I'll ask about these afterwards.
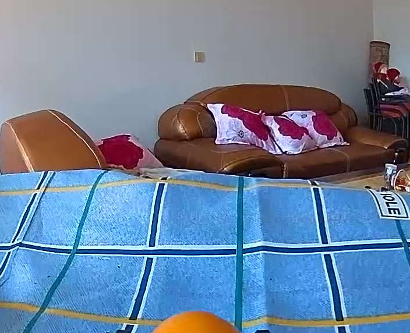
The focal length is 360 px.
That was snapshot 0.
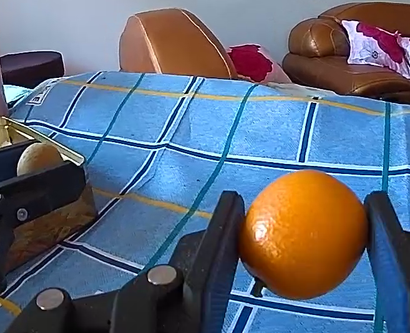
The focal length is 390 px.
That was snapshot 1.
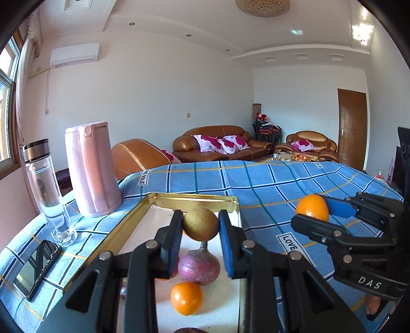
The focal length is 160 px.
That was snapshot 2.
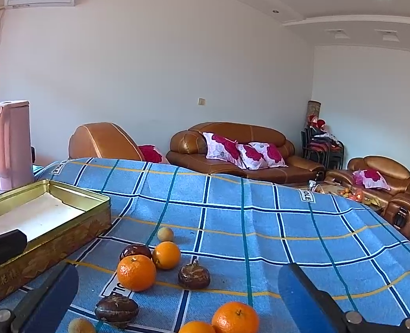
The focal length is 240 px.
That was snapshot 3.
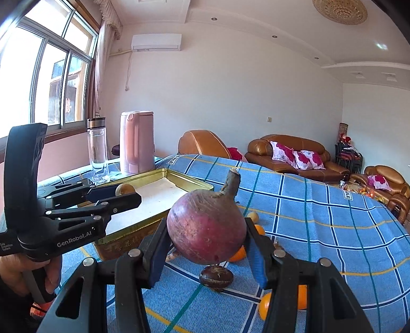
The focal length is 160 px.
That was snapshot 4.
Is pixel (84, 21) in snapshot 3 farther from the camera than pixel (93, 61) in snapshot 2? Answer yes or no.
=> yes
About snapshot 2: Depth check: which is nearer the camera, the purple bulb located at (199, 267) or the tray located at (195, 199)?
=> the purple bulb
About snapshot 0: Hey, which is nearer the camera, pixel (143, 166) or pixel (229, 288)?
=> pixel (229, 288)
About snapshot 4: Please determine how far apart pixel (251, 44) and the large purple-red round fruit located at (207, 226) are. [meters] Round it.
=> roughly 3.4 m
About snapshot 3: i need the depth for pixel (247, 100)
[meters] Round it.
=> roughly 3.5 m
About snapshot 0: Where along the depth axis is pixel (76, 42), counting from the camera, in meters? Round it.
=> roughly 2.4 m
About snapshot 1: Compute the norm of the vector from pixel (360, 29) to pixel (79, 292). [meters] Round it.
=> roughly 2.5 m
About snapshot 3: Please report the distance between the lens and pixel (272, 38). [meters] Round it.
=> roughly 3.6 m
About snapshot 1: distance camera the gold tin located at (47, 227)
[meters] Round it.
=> roughly 0.3 m
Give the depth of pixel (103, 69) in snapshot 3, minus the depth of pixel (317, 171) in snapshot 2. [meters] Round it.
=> 1.9 m
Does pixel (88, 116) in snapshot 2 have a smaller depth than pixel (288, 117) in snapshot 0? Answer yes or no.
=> yes
